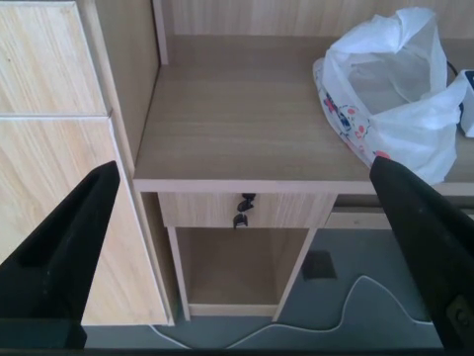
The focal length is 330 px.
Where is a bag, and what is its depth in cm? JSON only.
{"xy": [385, 84], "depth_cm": 61.3}
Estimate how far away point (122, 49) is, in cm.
41.0
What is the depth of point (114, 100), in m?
0.401
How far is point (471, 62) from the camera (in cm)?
72.5
